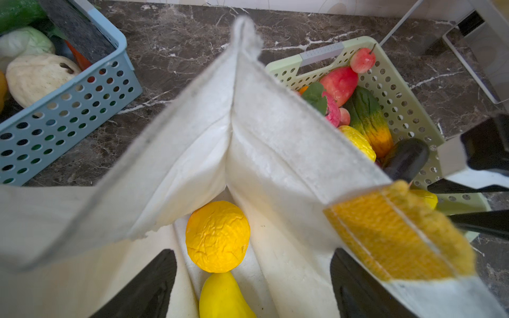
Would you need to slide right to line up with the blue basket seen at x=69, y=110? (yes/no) no
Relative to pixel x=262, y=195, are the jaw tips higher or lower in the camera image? In the camera image, the jaw tips appear lower than pixel x=262, y=195.
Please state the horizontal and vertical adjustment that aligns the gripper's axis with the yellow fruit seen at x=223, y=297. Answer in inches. The gripper should go 1.2 in to the left and 4.7 in down.
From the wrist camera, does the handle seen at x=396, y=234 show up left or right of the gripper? Going by the photo, right.
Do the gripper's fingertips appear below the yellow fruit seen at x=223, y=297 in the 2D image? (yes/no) No.
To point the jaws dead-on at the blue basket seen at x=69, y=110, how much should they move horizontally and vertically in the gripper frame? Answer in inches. In the gripper's own frame, pointing the fingers straight at the blue basket seen at x=69, y=110 calls for a shift of 8.1 in to the left and 1.7 in up.
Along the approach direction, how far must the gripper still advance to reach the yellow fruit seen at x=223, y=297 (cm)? Approximately 4.6 cm.
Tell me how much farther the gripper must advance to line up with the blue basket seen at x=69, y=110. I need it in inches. The blue basket seen at x=69, y=110 is 5.7 in ahead.
